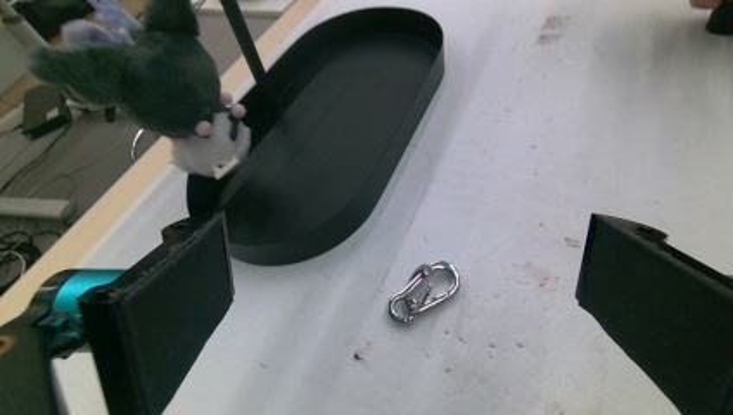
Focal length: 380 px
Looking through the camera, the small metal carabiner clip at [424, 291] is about 23cm away.
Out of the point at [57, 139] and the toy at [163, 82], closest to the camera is the toy at [163, 82].
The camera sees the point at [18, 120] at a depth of 182cm.
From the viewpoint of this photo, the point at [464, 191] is 27cm away.
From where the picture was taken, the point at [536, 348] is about 20cm away.
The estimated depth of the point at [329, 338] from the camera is 22cm.
